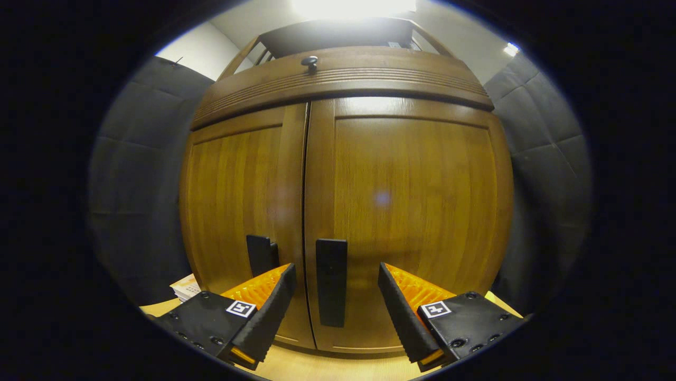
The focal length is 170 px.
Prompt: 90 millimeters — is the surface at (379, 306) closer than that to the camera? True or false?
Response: False

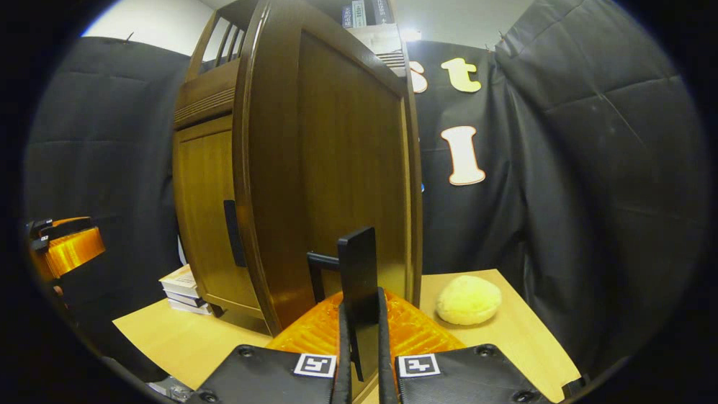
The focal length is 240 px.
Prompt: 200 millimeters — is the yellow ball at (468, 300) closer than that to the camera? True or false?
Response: False

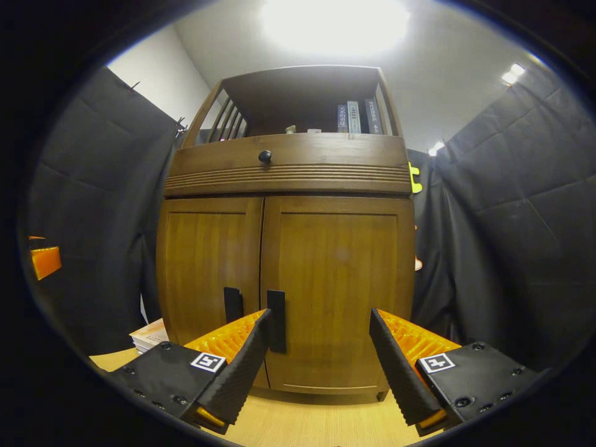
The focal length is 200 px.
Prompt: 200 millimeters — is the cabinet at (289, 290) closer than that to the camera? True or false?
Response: False

